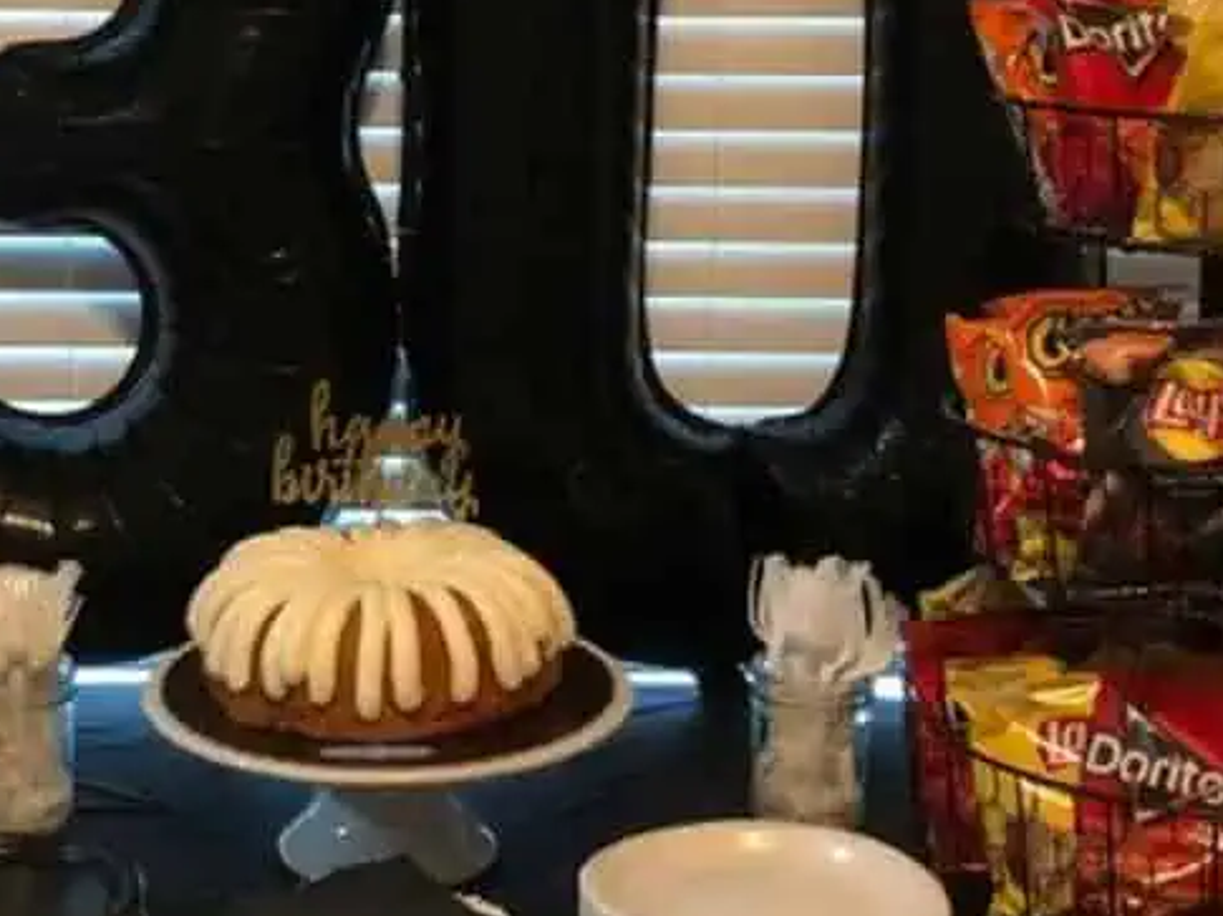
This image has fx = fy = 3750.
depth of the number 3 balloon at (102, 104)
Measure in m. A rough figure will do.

That's 2.6m.

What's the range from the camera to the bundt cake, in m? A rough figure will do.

Somewhere near 2.3m.

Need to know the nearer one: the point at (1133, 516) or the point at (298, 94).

Looks like the point at (1133, 516).

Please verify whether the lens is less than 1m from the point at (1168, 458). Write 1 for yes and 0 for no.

0

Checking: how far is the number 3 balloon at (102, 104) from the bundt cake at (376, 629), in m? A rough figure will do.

Close to 0.5m.

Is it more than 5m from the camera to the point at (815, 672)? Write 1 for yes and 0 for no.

0

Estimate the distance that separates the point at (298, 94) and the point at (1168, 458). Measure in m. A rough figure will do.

~0.7m

